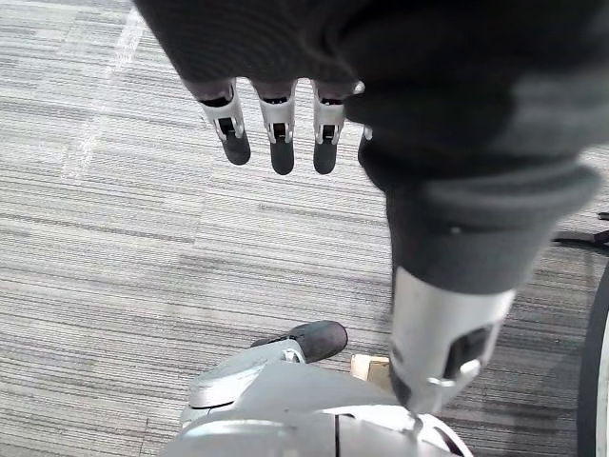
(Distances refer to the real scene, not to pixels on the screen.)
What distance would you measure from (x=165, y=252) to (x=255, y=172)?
25.2 cm

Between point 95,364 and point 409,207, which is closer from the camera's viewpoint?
point 409,207

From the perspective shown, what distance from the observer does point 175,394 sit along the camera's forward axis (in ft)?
1.69

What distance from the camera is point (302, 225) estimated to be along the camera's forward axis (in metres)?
0.61

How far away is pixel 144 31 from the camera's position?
724 mm

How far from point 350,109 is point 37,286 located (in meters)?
0.75

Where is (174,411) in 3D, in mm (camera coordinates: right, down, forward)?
(-246, 311, 509)

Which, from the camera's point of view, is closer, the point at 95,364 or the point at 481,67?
the point at 481,67

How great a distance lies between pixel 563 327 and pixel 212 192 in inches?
29.83

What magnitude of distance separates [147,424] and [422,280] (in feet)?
2.05

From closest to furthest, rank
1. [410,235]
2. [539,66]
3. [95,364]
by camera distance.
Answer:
[539,66]
[410,235]
[95,364]

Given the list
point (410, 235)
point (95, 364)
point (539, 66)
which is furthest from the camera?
point (95, 364)

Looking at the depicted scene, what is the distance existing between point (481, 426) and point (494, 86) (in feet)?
2.10

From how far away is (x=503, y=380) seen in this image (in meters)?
0.53

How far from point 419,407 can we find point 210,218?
1.900ft

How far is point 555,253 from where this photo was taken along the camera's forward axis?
602mm

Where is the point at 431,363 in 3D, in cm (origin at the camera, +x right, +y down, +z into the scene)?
(3.2, 3.5, 7.8)

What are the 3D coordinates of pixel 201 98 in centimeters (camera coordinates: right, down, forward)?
(-4.8, -5.9, 12.4)

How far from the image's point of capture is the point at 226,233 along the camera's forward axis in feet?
1.97

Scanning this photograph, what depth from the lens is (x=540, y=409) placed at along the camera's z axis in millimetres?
513

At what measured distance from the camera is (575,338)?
0.55m

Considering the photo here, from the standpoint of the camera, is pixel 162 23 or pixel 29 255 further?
pixel 29 255

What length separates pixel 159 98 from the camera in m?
0.67
